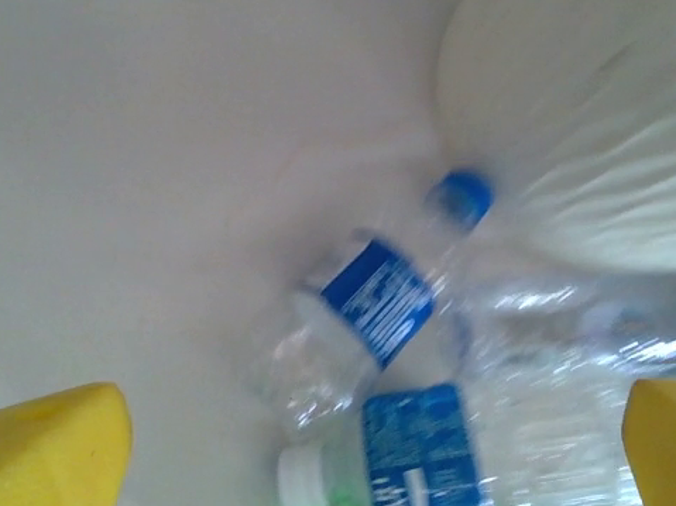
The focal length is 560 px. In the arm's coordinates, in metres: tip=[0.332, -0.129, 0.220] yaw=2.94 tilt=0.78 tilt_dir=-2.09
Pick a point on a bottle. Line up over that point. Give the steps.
Bottle: at (367, 298)
Going straight down, the gripper lands at: (274, 385)
Error right in the picture ~ 0.038 m
Error up in the picture ~ 0.036 m
Picture right, in the arm's axes = (cos(yaw), sin(yaw)) = (cos(2.94), sin(2.94)) = (-0.980, 0.200)
Picture up, in the arm's axes = (-sin(yaw), cos(yaw)) = (-0.200, -0.980)
Move = error right * picture right + error up * picture up = 0.038 * (-0.980, 0.200) + 0.036 * (-0.200, -0.980) = (-0.044, -0.028) m
Goal = tip + move = (0.332, -0.129) + (-0.044, -0.028) = (0.288, -0.157) m
Distance to move = sqrt((-0.044)**2 + (-0.028)**2) = 0.052 m
Already lined up (within 0.02 m)? 0.052 >= 0.02, so no
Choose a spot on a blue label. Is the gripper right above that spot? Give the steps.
Blue label: at (429, 498)
Going straight down, the gripper lands at: (274, 385)
Error right in the picture ~ 0.063 m
Error up in the picture ~ -0.044 m
Picture right, in the arm's axes = (cos(yaw), sin(yaw)) = (cos(2.94), sin(2.94)) = (-0.980, 0.200)
Picture up, in the arm's axes = (-sin(yaw), cos(yaw)) = (-0.200, -0.980)
Move = error right * picture right + error up * picture up = 0.063 * (-0.980, 0.200) + (-0.044) * (-0.200, -0.980) = (-0.053, 0.056) m
Goal = tip + move = (0.332, -0.129) + (-0.053, 0.056) = (0.279, -0.073) m
Distance to move = sqrt((-0.053)**2 + 0.056**2) = 0.077 m
Lined up (within 0.02 m)? 0.077 >= 0.02, so no
